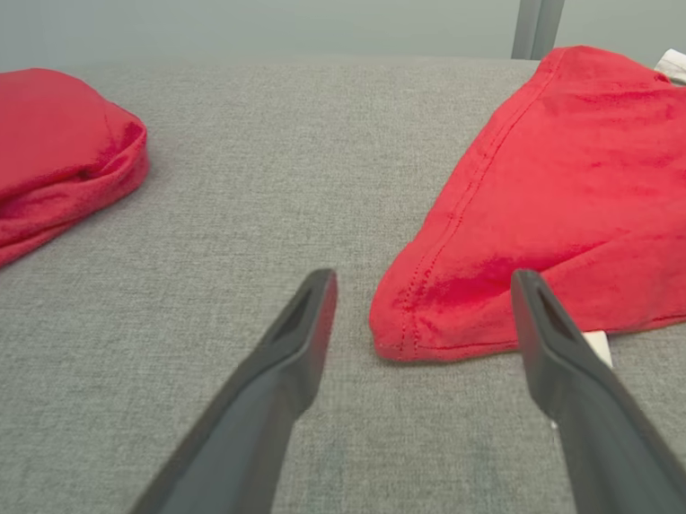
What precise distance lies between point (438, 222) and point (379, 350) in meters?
0.066

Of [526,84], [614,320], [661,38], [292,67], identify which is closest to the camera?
[614,320]

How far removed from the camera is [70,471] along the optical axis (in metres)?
0.150

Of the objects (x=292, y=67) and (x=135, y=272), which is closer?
(x=135, y=272)

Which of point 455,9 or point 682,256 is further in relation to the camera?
point 455,9

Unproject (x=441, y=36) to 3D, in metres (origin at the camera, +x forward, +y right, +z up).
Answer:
(0.661, 0.153, 0.345)

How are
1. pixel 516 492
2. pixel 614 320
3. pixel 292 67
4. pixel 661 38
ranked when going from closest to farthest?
pixel 516 492, pixel 614 320, pixel 292 67, pixel 661 38

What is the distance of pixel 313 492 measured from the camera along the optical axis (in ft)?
0.453

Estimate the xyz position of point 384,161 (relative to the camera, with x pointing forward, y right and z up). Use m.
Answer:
(0.250, 0.024, 0.055)

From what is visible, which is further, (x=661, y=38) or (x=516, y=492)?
(x=661, y=38)

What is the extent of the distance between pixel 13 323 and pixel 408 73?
30.4 cm

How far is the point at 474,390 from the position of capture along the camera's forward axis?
0.152 metres

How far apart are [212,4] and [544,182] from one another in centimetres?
63.9

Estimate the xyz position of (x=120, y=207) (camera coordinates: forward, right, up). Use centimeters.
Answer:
(23.7, -11.0, 2.5)

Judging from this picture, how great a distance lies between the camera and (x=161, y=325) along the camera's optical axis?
7.23 inches

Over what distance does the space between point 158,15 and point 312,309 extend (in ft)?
2.469

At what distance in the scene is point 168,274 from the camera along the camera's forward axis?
0.202m

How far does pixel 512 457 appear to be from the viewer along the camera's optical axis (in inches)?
5.37

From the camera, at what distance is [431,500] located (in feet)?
0.434

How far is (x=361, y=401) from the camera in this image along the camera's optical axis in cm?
15.5

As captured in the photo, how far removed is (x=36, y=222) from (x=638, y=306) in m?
0.261

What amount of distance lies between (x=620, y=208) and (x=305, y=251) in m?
0.148

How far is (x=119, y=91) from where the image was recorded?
14.01 inches
